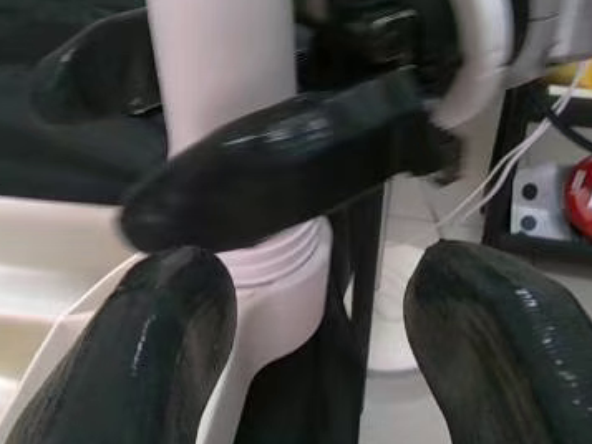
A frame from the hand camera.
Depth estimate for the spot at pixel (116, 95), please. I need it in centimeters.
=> ~22 cm
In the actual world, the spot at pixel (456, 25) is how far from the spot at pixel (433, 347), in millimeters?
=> ~124 mm
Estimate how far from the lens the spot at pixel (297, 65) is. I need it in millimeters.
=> ~206 mm
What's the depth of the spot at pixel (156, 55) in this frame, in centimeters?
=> ~20 cm
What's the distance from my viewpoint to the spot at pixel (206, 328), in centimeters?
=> ~8 cm
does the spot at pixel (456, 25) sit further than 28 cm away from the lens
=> No
